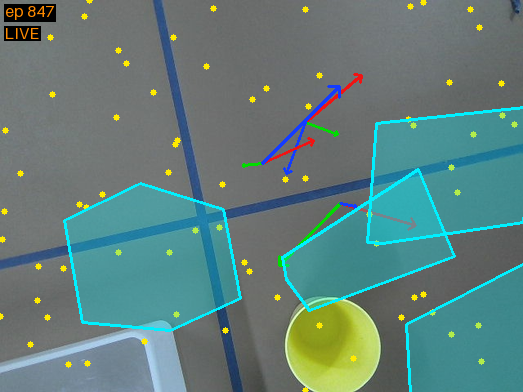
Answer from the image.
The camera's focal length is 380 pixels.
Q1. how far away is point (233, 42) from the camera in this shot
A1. 421 mm

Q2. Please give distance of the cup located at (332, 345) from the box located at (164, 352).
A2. 164 mm

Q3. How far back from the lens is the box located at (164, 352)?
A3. 329 mm

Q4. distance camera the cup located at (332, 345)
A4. 379 mm

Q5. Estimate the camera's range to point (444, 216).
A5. 399 mm

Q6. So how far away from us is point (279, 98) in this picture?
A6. 414 mm

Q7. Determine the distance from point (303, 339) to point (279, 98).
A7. 254 mm

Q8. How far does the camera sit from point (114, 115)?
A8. 411 mm

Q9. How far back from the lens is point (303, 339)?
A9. 383 mm

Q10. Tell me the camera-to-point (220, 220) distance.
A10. 398 mm

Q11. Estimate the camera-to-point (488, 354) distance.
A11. 382 mm

